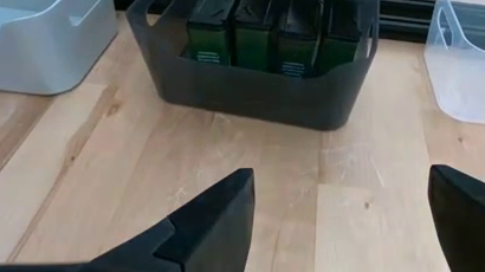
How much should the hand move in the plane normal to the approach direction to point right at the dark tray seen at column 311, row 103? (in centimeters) Move the gripper 0.2 centimeters left and 4.2 centimeters down.
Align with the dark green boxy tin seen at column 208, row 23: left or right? From what I can see, left.
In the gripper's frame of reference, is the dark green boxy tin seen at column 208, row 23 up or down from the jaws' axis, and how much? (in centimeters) The gripper should go 2.2 centimeters up.
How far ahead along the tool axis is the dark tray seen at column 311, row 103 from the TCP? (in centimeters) 19.7 centimeters or so.
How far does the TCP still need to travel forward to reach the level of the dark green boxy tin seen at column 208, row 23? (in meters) 0.193 meters from the fingertips.
